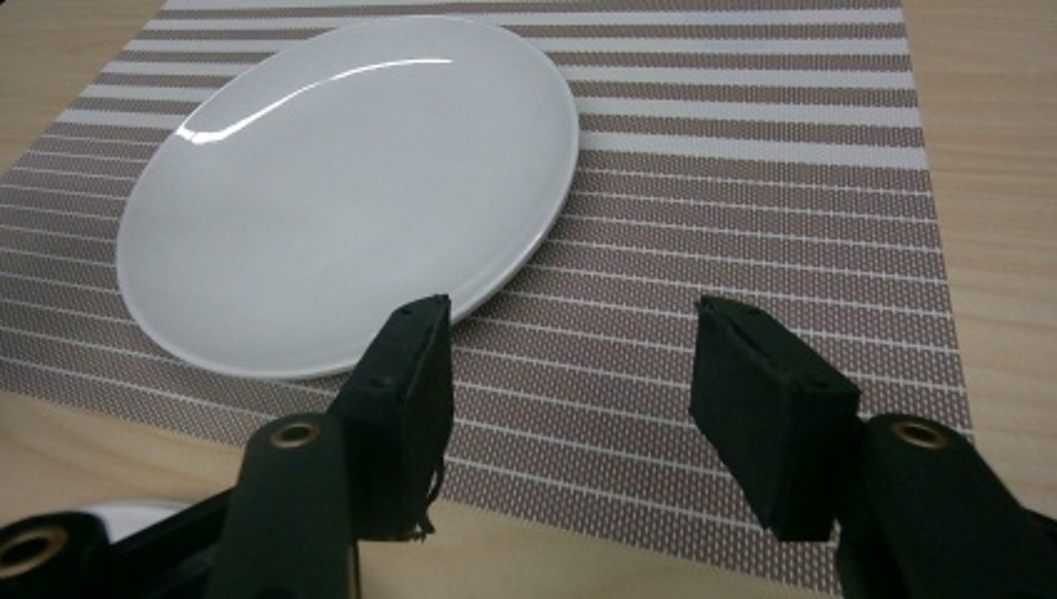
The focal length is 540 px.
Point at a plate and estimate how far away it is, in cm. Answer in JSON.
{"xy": [350, 193], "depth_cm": 24.1}
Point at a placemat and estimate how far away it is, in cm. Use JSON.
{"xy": [751, 198], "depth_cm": 20.7}
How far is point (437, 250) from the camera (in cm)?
21.6
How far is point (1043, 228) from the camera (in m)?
0.181
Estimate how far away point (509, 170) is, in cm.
22.9
